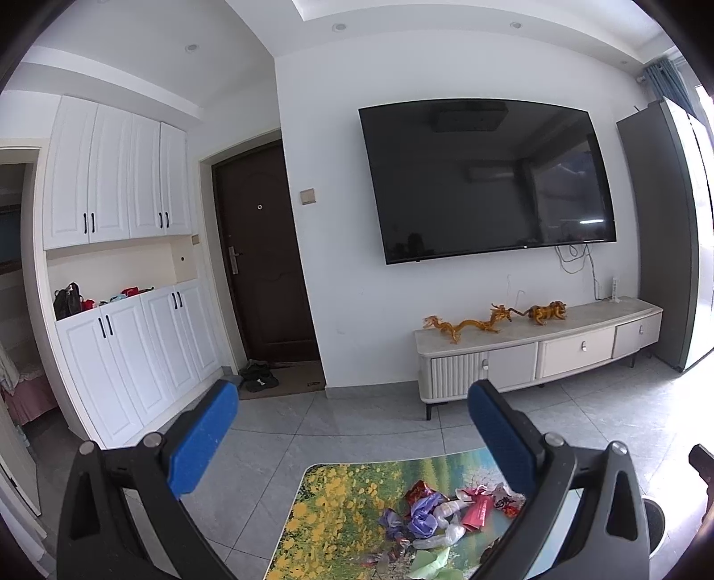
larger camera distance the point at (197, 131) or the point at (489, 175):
The point at (197, 131)
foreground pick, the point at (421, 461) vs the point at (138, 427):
The point at (421, 461)
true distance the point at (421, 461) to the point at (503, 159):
4.8 ft
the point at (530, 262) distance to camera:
4.4 ft
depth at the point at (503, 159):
3.9 ft
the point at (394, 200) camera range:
4.4 ft
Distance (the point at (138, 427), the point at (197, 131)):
8.2 ft
